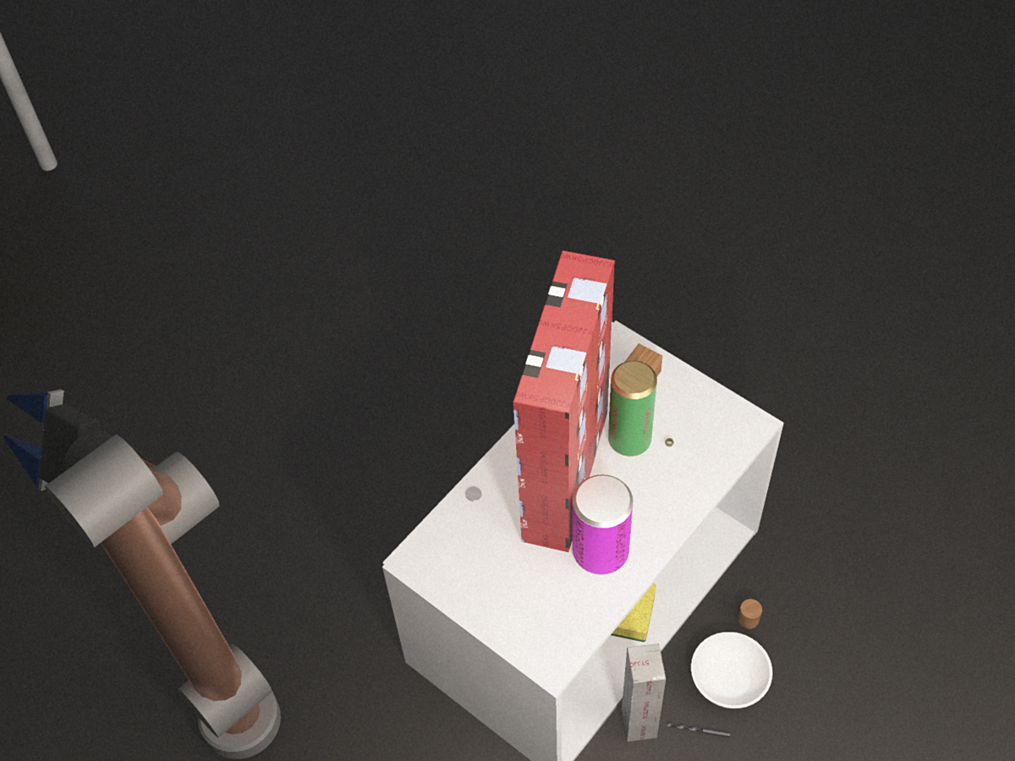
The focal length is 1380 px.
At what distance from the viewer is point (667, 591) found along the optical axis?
73.30 inches

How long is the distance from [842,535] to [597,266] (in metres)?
0.673

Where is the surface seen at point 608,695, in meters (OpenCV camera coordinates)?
(0.131, 0.407, 1.782)

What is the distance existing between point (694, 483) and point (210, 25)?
4.665 feet

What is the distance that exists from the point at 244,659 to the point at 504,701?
322mm

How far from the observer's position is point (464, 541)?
161.3 cm

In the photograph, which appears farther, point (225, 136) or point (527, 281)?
point (225, 136)

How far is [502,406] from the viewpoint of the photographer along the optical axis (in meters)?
2.051

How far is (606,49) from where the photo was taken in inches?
97.54

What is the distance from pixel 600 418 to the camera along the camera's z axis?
163.6 centimetres

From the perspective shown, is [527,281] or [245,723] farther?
[527,281]

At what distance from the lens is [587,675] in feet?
5.900

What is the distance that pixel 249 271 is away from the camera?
2.216 meters

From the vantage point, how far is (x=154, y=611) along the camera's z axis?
1498 mm

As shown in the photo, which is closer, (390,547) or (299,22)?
(390,547)

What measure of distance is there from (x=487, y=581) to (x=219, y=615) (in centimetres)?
47.9

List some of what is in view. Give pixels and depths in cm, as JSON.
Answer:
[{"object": "can", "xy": [601, 523], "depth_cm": 148.3}]

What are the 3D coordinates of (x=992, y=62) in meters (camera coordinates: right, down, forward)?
(0.852, -0.558, 2.423)
